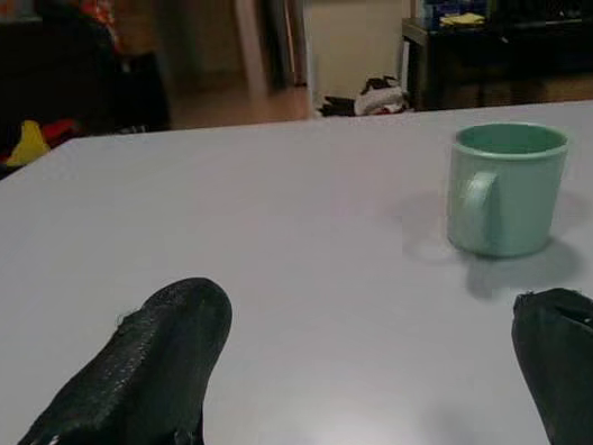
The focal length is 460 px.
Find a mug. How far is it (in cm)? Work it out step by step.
Location: (504, 187)
Edge pixels: (448, 180), (556, 198)
Span in the image = sqrt((556 - 448)**2 + (198 - 180)**2) = 109 px
Physical span ~ 7.5 cm
Depth = focal length * physical span / span in the image = 460 * 7.5 / 109 = 31.7 cm
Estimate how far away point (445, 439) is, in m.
0.214
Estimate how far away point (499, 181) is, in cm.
30.9
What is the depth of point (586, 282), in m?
0.309
